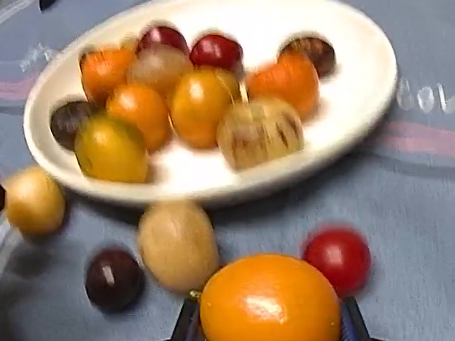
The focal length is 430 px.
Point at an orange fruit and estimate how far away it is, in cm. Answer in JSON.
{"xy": [270, 318], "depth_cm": 9.9}
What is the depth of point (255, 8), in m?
0.35
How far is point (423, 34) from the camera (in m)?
0.34
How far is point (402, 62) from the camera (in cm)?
30.9
